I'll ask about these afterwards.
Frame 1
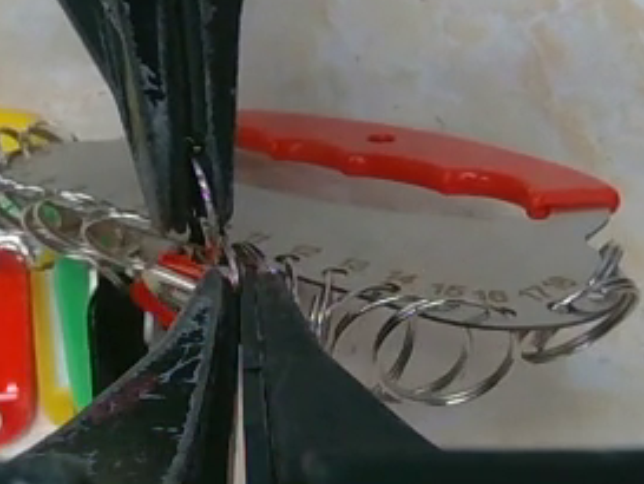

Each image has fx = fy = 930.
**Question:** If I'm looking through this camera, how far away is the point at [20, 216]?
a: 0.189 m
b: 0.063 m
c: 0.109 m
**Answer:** a: 0.189 m

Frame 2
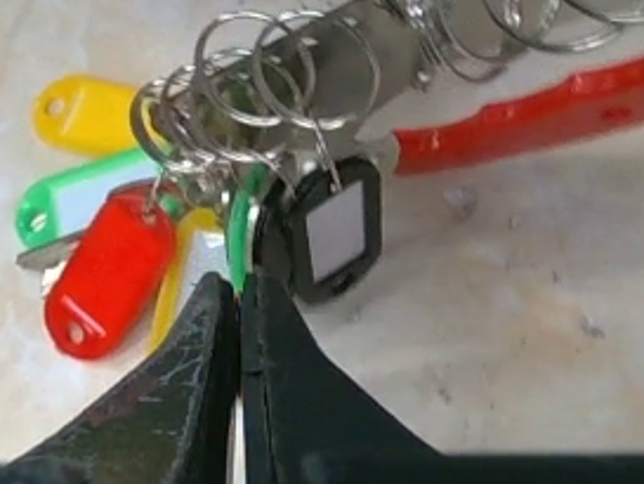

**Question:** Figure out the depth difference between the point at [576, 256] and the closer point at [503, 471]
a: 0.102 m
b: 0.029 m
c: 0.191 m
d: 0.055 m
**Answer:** c: 0.191 m

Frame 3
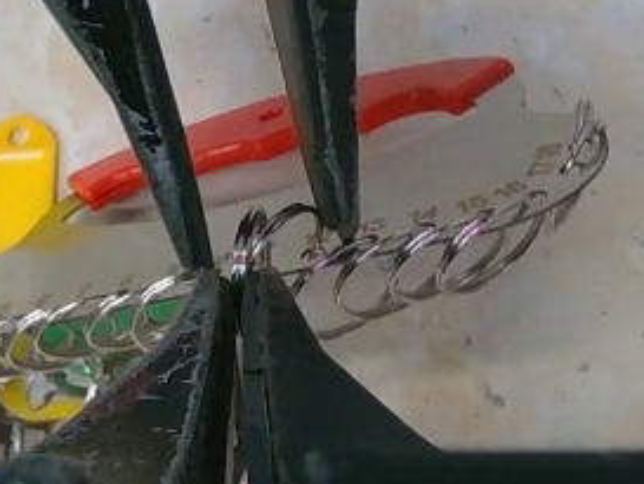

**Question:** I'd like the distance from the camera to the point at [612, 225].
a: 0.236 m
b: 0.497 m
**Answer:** a: 0.236 m

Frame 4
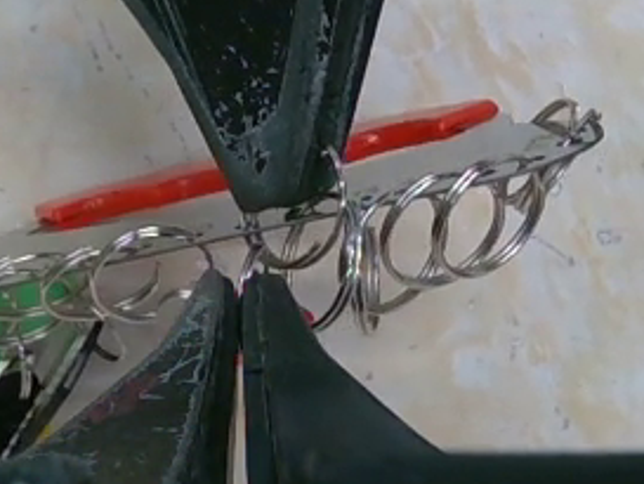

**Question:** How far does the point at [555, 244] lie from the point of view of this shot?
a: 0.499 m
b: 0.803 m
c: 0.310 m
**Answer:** c: 0.310 m

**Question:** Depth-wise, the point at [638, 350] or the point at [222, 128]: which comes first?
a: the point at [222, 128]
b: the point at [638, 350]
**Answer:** a: the point at [222, 128]

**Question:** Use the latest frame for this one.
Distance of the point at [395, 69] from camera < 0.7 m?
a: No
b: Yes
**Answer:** b: Yes

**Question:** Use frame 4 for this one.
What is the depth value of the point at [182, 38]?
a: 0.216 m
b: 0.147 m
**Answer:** b: 0.147 m

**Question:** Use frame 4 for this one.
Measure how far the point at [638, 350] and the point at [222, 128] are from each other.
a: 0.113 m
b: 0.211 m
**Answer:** b: 0.211 m

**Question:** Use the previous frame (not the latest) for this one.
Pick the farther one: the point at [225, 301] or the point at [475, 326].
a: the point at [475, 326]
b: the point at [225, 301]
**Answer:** a: the point at [475, 326]

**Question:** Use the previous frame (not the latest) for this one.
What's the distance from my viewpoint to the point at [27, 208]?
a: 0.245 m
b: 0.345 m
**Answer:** a: 0.245 m

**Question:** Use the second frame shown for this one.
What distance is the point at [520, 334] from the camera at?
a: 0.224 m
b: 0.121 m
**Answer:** a: 0.224 m

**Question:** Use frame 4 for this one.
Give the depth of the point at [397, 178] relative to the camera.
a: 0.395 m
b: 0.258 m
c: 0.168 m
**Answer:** c: 0.168 m

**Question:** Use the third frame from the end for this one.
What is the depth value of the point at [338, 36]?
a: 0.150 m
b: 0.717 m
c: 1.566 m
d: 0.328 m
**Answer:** a: 0.150 m

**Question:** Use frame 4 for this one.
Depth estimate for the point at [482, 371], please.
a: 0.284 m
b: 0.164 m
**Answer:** a: 0.284 m

